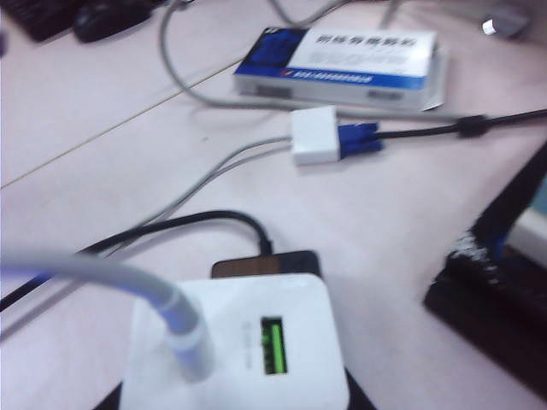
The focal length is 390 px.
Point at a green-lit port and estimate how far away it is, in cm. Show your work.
Location: (272, 344)
Edges: (271, 317), (276, 374)
Span in the image = √((276 − 271)² + (374 − 317)²) = 57 px
Actual span ≈ 1.1 cm
Distance from the camera = focal length × actual span ÷ span in the image = 390 × 1.1 ÷ 57 = 7.5 cm
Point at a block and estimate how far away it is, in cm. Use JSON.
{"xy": [244, 342], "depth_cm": 8.1}
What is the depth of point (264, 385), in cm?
7.7
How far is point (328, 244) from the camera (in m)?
0.283
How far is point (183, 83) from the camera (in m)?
0.406
